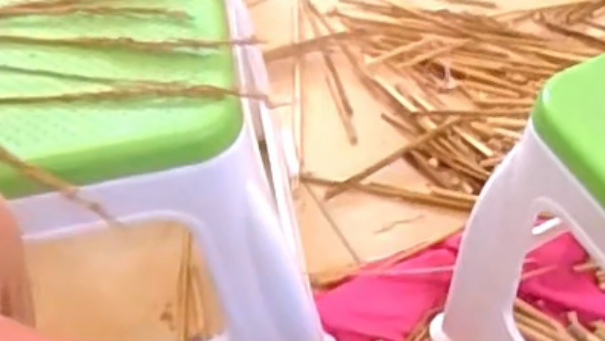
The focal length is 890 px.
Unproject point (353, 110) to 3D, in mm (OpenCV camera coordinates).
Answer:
(55, -65, 972)

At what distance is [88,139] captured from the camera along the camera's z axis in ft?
1.800

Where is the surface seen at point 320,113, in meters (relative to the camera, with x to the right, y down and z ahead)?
(0.021, -0.062, 0.980)

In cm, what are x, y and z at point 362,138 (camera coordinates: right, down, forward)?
(6.3, -3.4, 94.7)

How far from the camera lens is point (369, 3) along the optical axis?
3.511 ft

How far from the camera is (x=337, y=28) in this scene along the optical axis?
1041mm

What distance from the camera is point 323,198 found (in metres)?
0.907

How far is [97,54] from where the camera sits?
594mm

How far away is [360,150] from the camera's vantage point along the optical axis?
3.075 ft

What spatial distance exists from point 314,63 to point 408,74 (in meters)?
0.109

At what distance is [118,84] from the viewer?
57.2 cm

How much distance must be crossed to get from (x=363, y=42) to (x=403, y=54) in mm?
49

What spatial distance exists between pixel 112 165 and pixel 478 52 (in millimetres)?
573

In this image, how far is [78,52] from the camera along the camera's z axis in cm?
59.4

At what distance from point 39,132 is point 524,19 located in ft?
2.152

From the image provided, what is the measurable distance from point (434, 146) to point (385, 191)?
0.074 m

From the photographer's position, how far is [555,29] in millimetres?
1014
